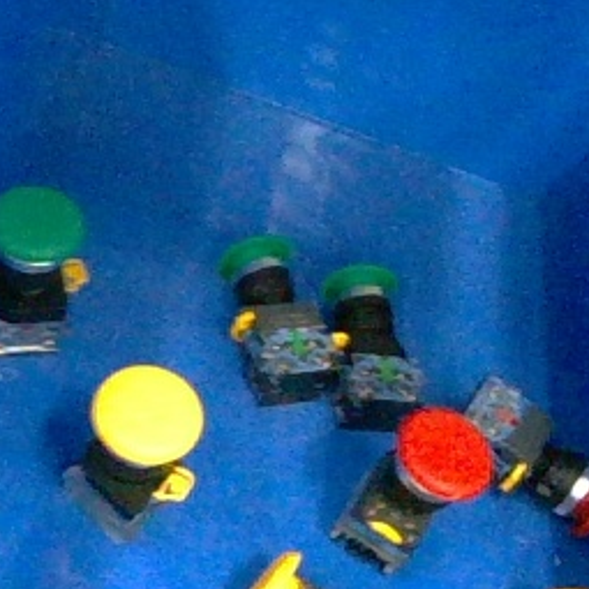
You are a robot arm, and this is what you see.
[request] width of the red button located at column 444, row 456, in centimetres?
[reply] 4.0
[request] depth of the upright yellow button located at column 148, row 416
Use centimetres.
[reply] 32.3
